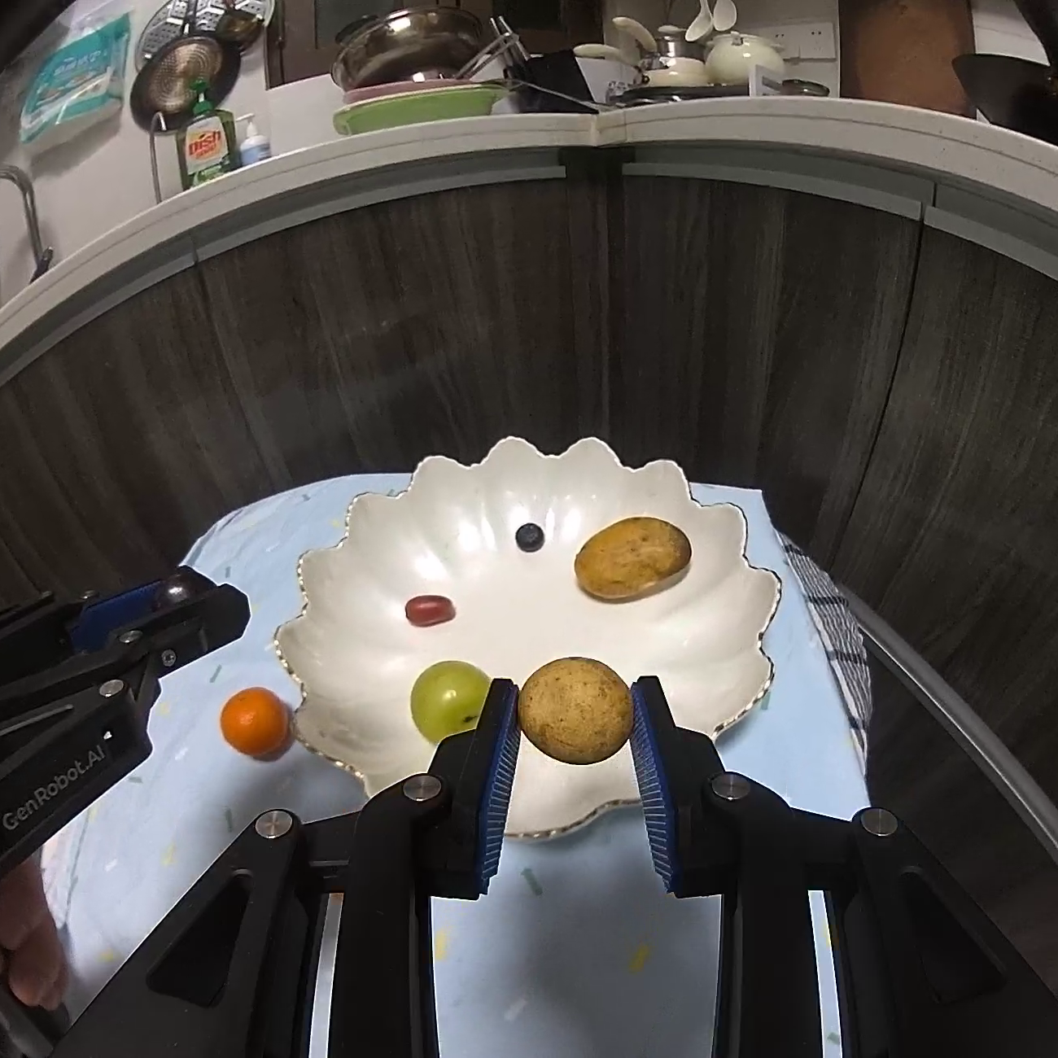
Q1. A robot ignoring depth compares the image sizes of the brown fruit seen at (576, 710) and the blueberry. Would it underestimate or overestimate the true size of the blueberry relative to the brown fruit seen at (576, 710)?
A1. underestimate

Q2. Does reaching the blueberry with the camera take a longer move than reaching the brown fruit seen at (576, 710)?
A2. yes

